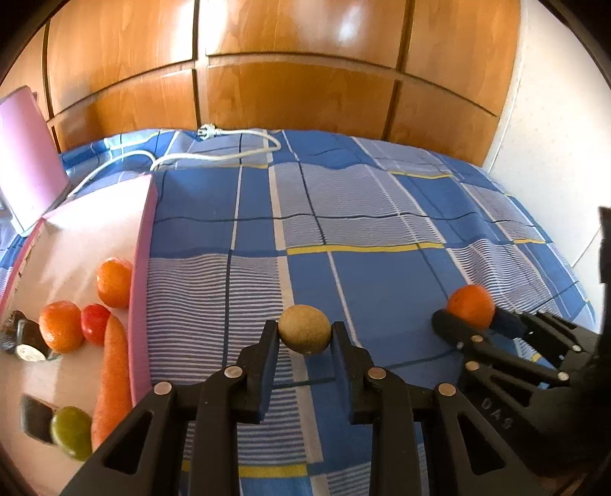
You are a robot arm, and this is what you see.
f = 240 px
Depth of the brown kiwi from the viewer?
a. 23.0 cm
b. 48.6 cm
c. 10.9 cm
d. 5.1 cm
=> c.
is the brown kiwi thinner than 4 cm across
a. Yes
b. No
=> a.
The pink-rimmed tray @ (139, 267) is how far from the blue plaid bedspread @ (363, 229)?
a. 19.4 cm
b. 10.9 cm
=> a.
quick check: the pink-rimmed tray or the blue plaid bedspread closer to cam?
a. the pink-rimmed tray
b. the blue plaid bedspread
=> a.
